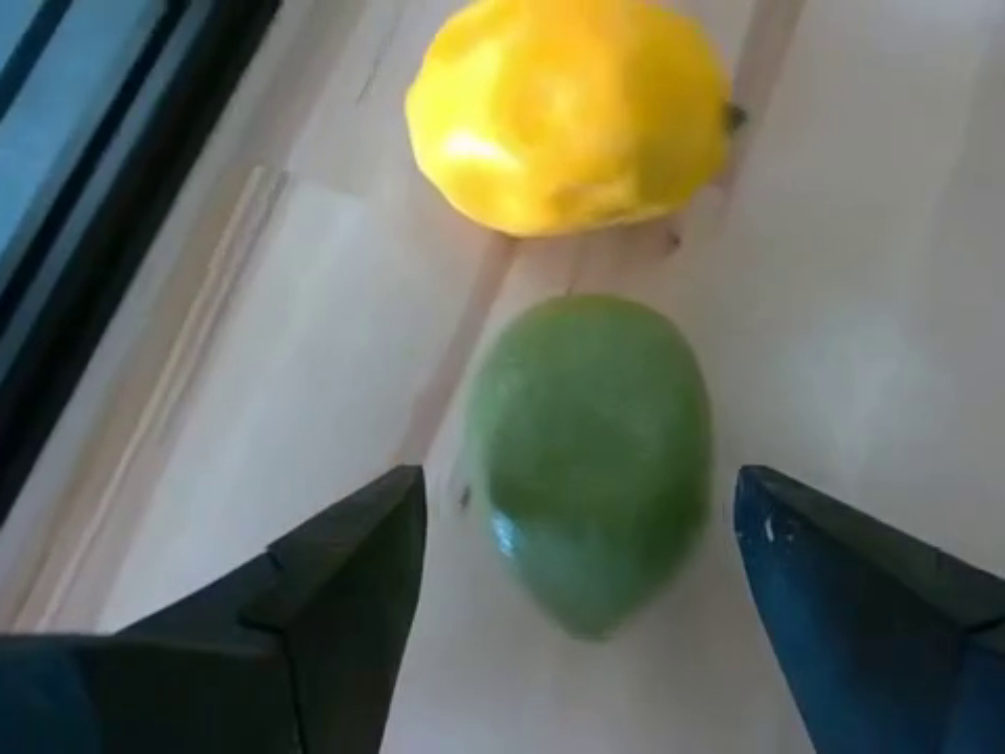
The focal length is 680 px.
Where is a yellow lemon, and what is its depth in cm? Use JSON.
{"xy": [572, 116], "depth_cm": 12.1}
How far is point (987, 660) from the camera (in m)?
0.056
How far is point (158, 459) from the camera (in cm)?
16.5
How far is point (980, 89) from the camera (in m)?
0.155
